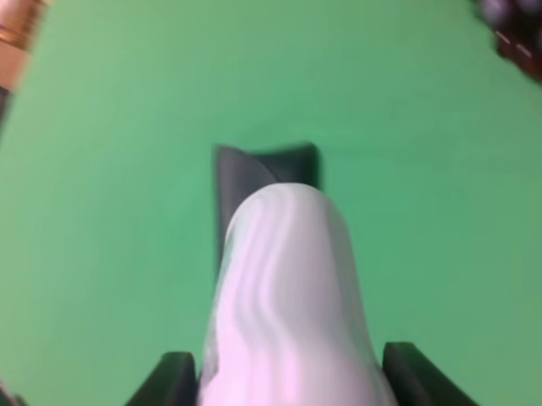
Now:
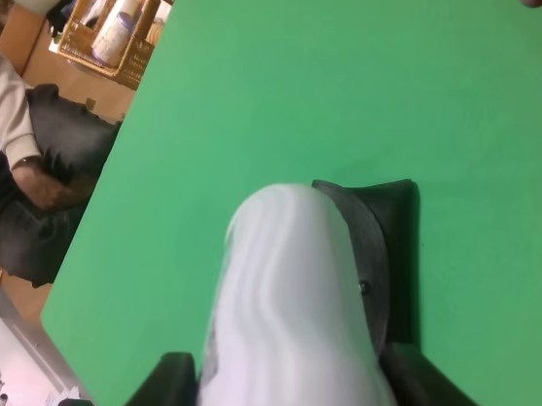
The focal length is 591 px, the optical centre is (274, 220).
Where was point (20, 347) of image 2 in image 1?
out of view
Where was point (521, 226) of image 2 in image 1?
[415, 184]
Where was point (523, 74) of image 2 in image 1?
[416, 34]
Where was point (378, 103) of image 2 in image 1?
[279, 65]
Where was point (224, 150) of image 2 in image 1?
[126, 116]
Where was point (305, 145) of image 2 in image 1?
[208, 109]
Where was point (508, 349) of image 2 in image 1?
[404, 303]
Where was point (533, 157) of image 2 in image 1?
[426, 116]
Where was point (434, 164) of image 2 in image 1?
[334, 125]
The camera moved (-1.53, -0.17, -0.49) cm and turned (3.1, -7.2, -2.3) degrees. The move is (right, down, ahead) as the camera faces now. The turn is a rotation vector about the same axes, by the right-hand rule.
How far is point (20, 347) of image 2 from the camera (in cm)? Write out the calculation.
Match in image 1: out of view, so can't triangulate
Depth by eye ≈ 164.0 cm
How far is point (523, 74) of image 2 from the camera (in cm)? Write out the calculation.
Match in image 1: (416, 34)
Lens distortion: small
Corrected for the turn = (416, 34) rotated by (-3.1, 7.2, 2.3) degrees = (502, 69)
Shift in x = 502 − 523 = -21 px
Pixels from centre = 502 − 274 = 228 px
Depth = (focal length × move right − pixels from centre × move ahead) / shift = (591 × (-1.53) − 228 × (-0.49)) / (-21) = (-904.23 − (-111.72)) / (-21) = -792.51 / (-21) = 37.7 cm
